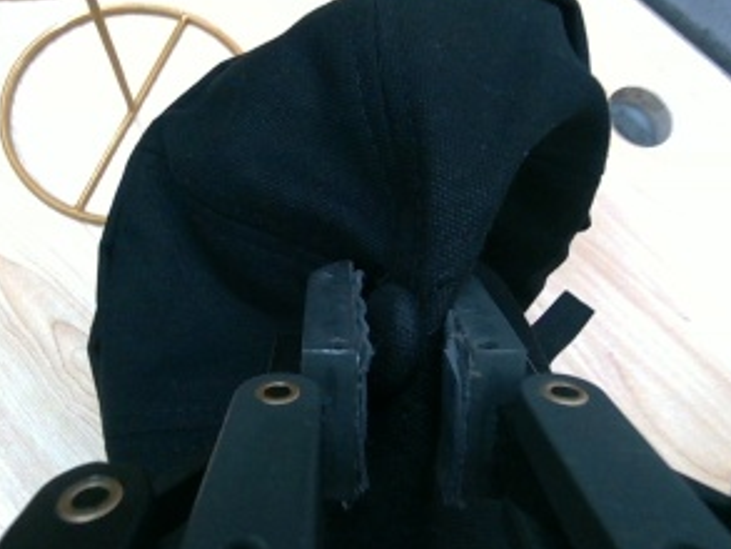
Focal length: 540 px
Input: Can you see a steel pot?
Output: no
Input: Locate the stand and estimate the distance from the camera (cm).
Output: [130, 113], 33.0 cm
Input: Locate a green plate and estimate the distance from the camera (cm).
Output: not visible
Input: Depth of point [178, 323] from the viewer? I need it in cm. Digits only.
Output: 13.2
